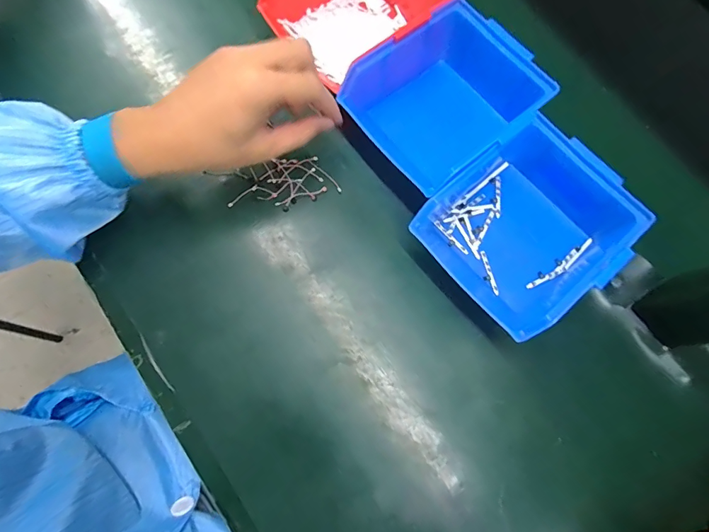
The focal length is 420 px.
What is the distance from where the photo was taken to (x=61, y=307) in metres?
1.014

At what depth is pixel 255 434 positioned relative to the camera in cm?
32.0

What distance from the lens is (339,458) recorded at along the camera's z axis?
12.45 inches

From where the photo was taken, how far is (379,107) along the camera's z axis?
15.50 inches

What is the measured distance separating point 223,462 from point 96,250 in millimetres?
201

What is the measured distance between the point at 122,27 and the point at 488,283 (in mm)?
425

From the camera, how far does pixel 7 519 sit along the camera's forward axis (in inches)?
9.87

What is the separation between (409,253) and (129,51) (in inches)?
13.12

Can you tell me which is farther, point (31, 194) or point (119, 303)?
point (119, 303)

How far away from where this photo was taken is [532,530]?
12.33 inches

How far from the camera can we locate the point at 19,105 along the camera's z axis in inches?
10.80

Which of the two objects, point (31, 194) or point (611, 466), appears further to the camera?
point (611, 466)

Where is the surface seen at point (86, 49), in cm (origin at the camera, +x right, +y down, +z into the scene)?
(-26.3, -21.3, 40.7)

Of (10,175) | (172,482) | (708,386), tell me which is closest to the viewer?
(10,175)

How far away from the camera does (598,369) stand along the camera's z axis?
0.343 metres

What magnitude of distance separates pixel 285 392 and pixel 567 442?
8.86 inches

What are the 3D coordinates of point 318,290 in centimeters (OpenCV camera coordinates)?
(-3.0, 2.0, 34.9)

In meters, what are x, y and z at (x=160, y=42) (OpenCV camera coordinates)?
(-0.191, -0.220, 0.408)

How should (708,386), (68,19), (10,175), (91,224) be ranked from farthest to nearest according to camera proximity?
(68,19) > (708,386) > (91,224) > (10,175)

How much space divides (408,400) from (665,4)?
0.716 meters

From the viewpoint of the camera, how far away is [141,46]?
40.5 centimetres

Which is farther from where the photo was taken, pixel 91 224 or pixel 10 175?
pixel 91 224

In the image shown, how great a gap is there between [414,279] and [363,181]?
10.1 centimetres
